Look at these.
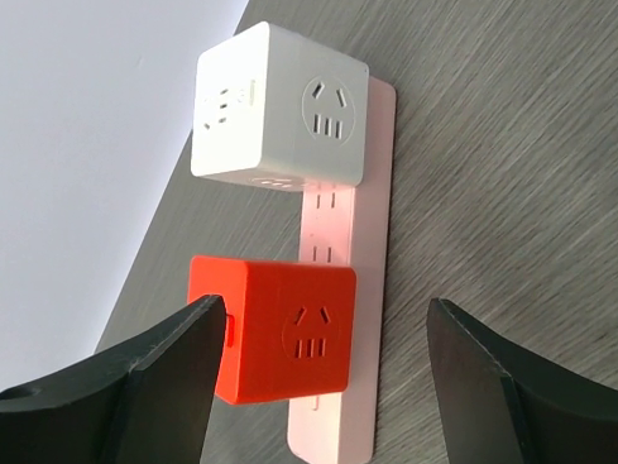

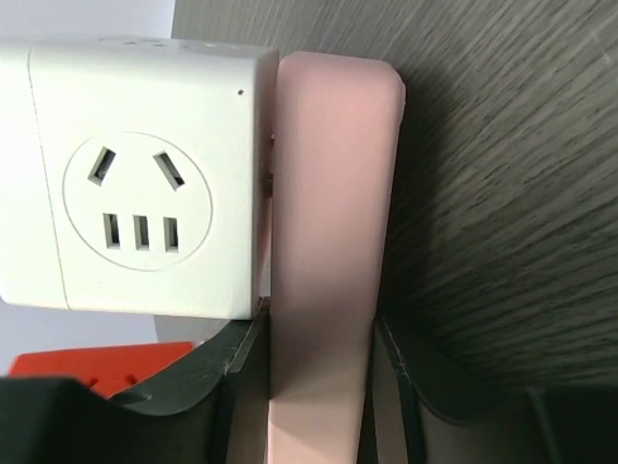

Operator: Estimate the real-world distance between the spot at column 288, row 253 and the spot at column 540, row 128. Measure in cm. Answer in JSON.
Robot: {"estimate_cm": 6.1}
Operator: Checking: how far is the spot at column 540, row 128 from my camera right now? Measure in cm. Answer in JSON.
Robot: {"estimate_cm": 9.3}
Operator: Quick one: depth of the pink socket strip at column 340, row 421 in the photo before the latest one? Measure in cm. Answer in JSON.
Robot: {"estimate_cm": 23.7}
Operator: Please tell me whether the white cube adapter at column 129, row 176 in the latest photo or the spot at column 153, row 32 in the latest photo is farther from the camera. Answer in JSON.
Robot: {"estimate": "spot at column 153, row 32 in the latest photo"}
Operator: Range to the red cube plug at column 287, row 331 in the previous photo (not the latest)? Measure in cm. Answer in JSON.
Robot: {"estimate_cm": 21.0}
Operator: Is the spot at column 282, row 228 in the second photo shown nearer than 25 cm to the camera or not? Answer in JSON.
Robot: {"estimate": true}
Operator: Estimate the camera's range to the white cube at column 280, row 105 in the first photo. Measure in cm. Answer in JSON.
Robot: {"estimate_cm": 19.9}
